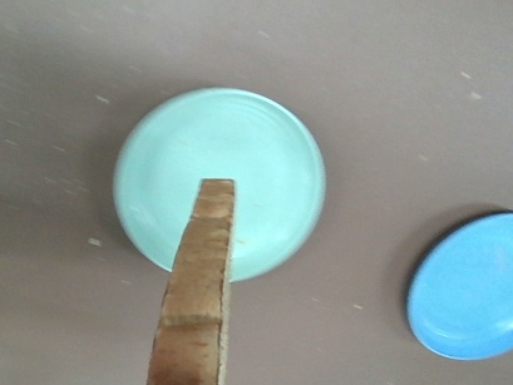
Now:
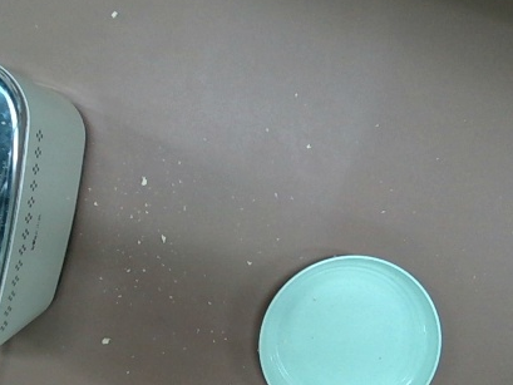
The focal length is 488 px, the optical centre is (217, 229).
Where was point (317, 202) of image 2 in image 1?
[183, 20]
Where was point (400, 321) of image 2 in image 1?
[280, 166]
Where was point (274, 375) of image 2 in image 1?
[142, 229]
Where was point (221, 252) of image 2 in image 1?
[66, 86]
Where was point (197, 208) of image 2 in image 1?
[28, 28]
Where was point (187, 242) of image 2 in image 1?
[21, 73]
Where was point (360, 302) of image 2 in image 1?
[235, 145]
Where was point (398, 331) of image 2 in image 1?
[277, 177]
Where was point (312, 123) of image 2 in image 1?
out of view
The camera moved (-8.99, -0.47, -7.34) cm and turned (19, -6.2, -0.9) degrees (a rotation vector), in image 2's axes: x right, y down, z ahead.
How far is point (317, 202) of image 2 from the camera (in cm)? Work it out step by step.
Match in image 1: (183, 20)
Lens distortion: small
Without the rotation = (183, 20) rotated by (-19, 6.2, 0.9) degrees = (239, 194)
Parallax in x = 239 - 317 = -78 px
Pixels from centre = 239 - 217 = 22 px
Depth = (focal length * move right - pixels from centre * move ahead) / parallax = (488 * (-8.99) - 22 * (-7.34)) / (-78) = (-4387.12 - (-161.48)) / (-78) = -4225.64 / (-78) = 54.2 cm
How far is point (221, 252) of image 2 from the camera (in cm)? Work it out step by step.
Match in image 1: (66, 86)
Lens distortion: small
Without the rotation = (66, 86) rotated by (-19, 6.2, 0.9) degrees = (128, 252)
Parallax in x = 128 - 221 = -93 px
Pixels from centre = 128 - 217 = -89 px
Depth = (focal length * move right - pixels from centre * move ahead) / parallax = (488 * (-8.99) - (-89) * (-7.34)) / (-93) = (-4387.12 - 653.26) / (-93) = -5040.38 / (-93) = 54.2 cm
